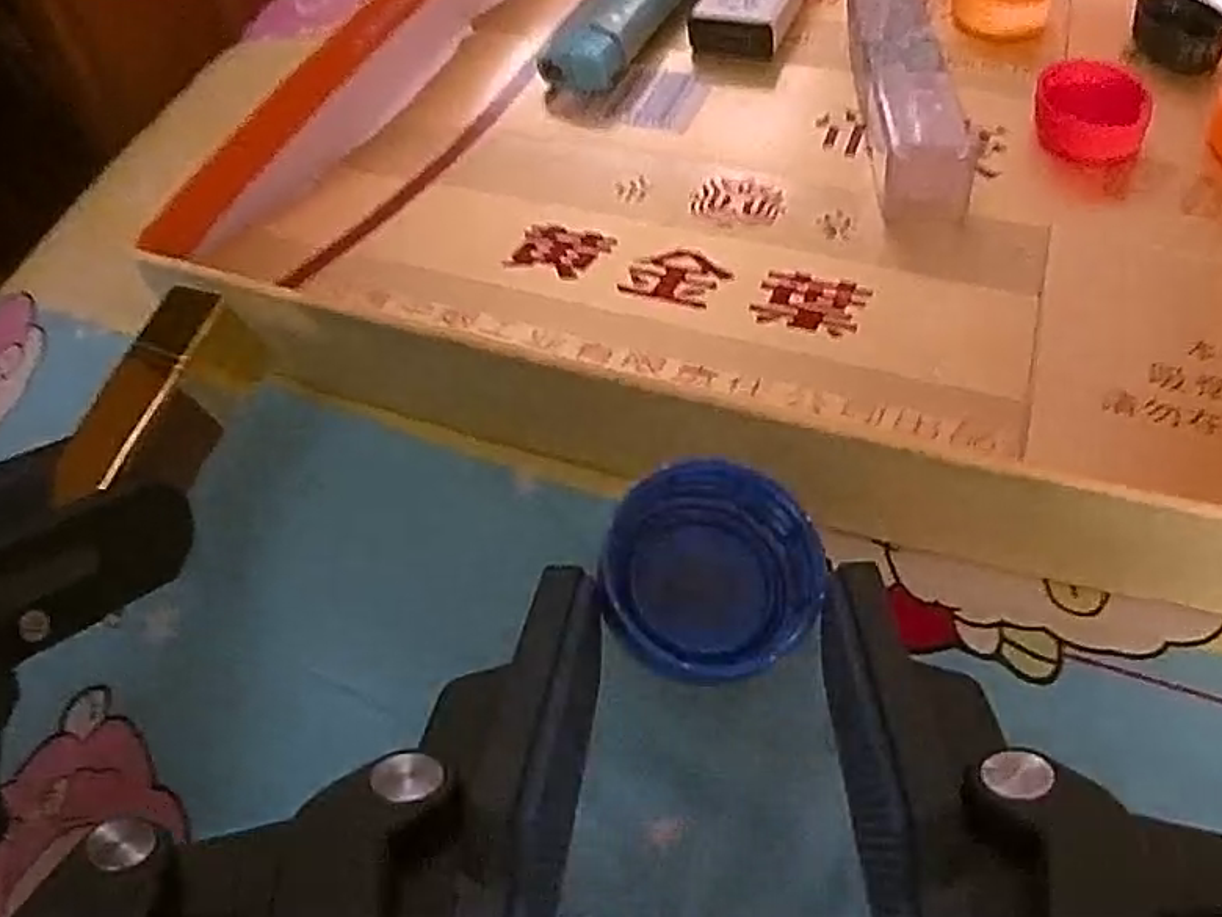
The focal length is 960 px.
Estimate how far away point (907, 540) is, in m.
0.161
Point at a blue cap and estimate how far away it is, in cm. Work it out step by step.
Position in the image: (715, 576)
Edge pixels: (713, 458), (713, 682)
Size in the image = 682 - 458 = 224 px
True size: about 2.9 cm
Depth = focal length * true size / size in the image = 960 * 2.9 / 224 = 12.4 cm
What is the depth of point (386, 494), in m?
0.181
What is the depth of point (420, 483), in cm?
18.2
